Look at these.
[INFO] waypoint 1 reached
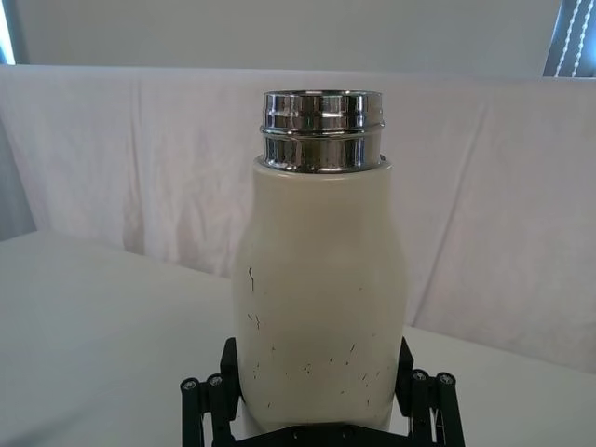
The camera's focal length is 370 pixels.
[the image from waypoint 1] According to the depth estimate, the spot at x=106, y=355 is 0.40 m from the camera.
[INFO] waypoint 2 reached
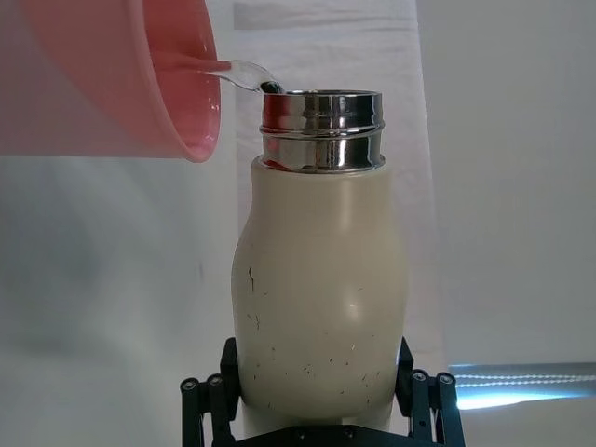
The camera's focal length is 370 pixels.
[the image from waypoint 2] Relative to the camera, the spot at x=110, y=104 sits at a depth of 0.09 m.
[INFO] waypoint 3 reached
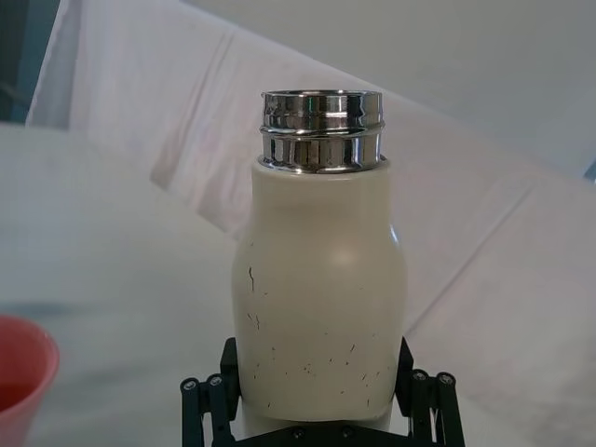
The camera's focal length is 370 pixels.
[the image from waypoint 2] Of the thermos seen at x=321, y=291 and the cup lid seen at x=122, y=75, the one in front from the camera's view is the cup lid.
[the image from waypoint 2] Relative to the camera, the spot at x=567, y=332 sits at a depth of 0.72 m.
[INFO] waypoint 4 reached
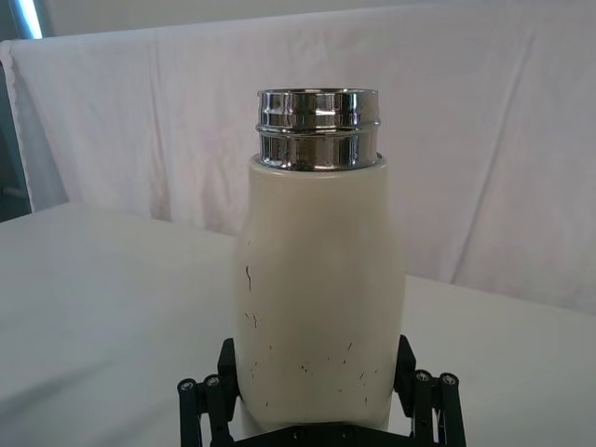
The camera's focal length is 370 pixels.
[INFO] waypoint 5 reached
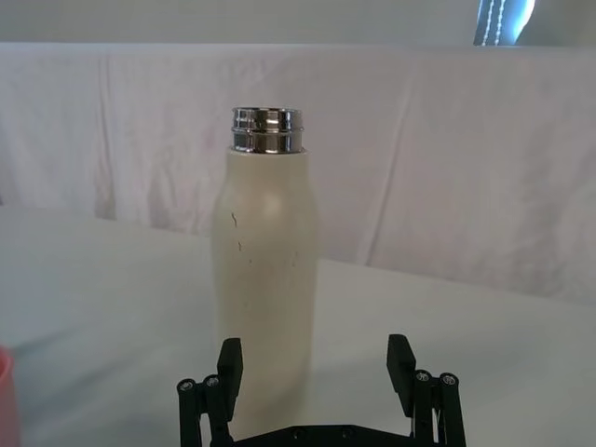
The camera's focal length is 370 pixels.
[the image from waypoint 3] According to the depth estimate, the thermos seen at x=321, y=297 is 0.12 m from the camera.
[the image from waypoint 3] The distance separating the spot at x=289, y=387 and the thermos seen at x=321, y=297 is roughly 0.04 m.
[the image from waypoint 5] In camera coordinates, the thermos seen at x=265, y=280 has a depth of 0.20 m.
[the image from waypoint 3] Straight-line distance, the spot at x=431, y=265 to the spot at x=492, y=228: 0.09 m.
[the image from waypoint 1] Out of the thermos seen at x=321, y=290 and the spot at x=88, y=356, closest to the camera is the thermos seen at x=321, y=290.
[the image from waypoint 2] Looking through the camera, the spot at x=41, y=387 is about 0.15 m away.
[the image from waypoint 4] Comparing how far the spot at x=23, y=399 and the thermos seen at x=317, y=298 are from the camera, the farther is the spot at x=23, y=399.
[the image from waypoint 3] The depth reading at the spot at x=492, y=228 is 0.49 m.
